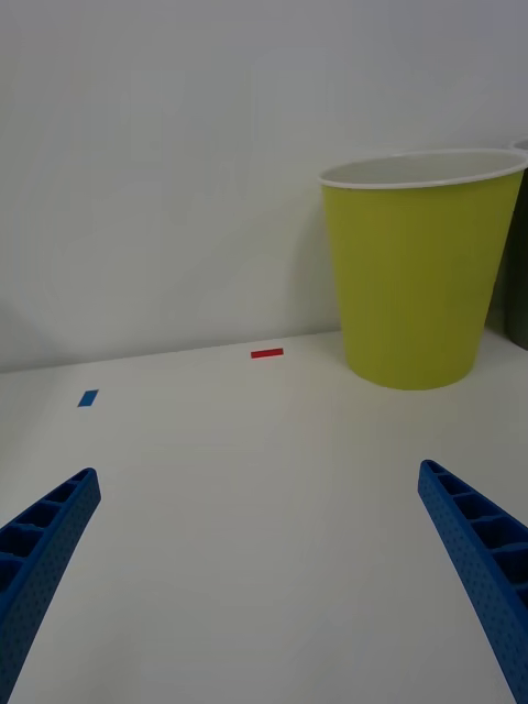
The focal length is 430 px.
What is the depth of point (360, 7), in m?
0.47
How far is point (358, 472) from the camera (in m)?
0.39
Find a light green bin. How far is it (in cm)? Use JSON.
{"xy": [415, 274], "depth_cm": 40.9}
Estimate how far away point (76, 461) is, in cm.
44.7
